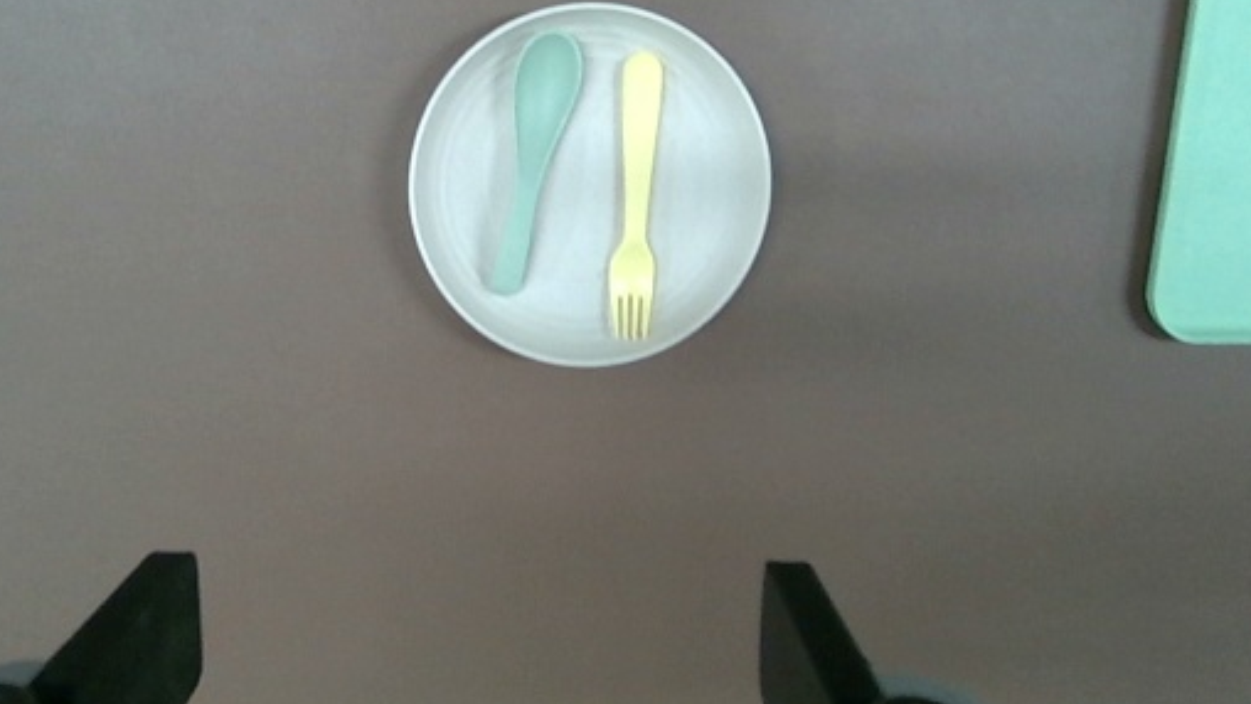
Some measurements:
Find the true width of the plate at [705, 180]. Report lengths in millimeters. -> 200 millimeters
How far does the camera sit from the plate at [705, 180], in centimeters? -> 54.6 centimeters
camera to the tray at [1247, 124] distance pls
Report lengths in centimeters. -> 56.8 centimeters
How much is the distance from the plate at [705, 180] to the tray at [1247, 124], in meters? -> 0.333 meters
